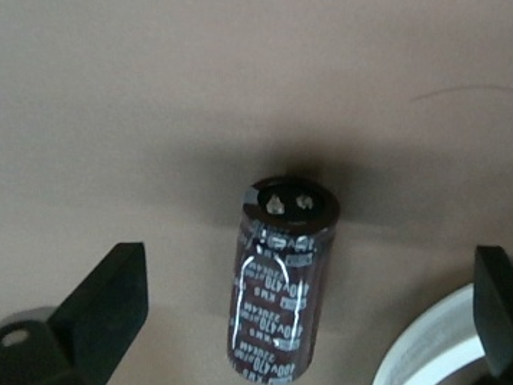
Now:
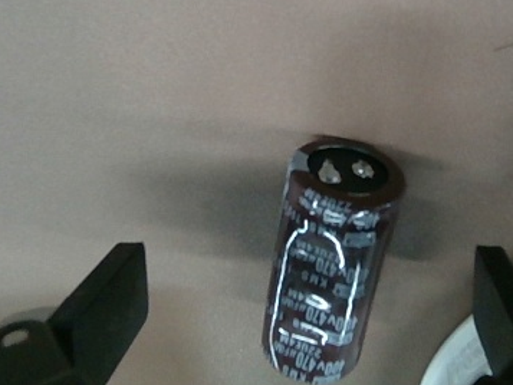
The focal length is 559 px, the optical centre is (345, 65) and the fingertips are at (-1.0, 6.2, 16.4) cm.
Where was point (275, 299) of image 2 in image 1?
[235, 313]
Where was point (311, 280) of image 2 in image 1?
[262, 295]
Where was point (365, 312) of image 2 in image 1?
[312, 321]
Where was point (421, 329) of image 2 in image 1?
[369, 336]
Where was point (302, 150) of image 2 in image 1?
[255, 186]
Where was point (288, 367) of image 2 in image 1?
[247, 370]
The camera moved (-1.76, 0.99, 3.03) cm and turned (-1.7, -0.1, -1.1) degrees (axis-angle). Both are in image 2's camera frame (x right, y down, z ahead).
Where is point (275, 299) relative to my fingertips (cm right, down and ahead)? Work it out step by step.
In image 1: (235, 313)
Lens distortion: small
Corrected for the turn = (235, 313) rotated by (1.7, 0.1, 1.1) degrees = (233, 291)
Parallax in x = 233 - 275 = -42 px
Pixels from centre = 233 - 345 = -112 px
Depth = (focal length * move right - pixels from centre * move ahead) / parallax = (559 * (-1.76) - (-112) * 3.03) / (-42) = (-983.84 - (-339.36)) / (-42) = -644.48 / (-42) = 15.3 cm
Right of the camera = (x - centre x) * depth / focal length = (275 - 345) * 15.3 / 559 = -1.9 cm
Down from the camera = (y - centre y) * depth / focal length = (299 - 65) * 15.3 / 559 = 6.4 cm
From the fingertips = (right, down, depth) - fingertips = (-1.9, 6.4, 15.3) - (-1.0, 6.2, 16.4) = (-0.9, 0.2, -1.1) cm
Between the fingers? yes
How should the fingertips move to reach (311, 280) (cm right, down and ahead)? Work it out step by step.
In image 1: (262, 295)
Lens distortion: small
Corrected for the turn = (262, 295) rotated by (1.7, 0.1, 1.1) degrees = (260, 274)
Parallax in x = 260 - 311 = -51 px
Pixels from centre = 260 - 345 = -85 px
Depth = (focal length * move right - pixels from centre * move ahead) / parallax = (559 * (-1.76) - (-85) * 3.03) / (-51) = (-983.84 - (-257.55)) / (-51) = -726.29 / (-51) = 14.2 cm
Right of the camera = (x - centre x) * depth / focal length = (311 - 345) * 14.2 / 559 = -0.9 cm
Down from the camera = (y - centre y) * depth / focal length = (280 - 65) * 14.2 / 559 = 5.5 cm
From the fingertips = (right, down, depth) - fingertips = (-0.9, 5.5, 14.2) - (-1.0, 6.2, 16.4) = (0.1, -0.7, -2.2) cm
Between the fingers? yes
